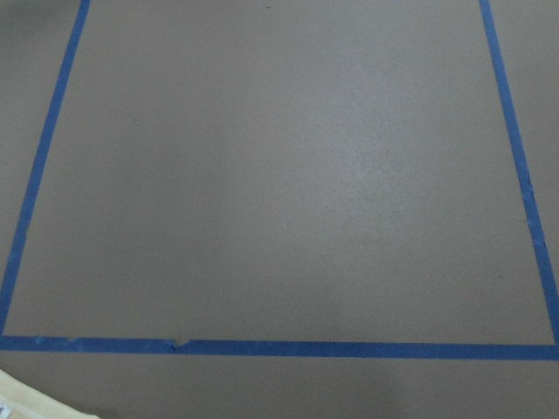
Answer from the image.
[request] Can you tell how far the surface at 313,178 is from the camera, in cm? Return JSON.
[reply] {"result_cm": 32.6}
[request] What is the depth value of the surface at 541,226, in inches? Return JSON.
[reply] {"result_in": 12.1}
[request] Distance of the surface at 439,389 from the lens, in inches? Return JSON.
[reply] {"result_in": 10.5}
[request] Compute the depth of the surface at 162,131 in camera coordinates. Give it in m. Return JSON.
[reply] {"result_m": 0.345}
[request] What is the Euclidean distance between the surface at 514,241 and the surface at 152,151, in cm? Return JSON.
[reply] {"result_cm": 29.5}
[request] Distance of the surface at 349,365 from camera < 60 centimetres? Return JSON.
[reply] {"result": true}
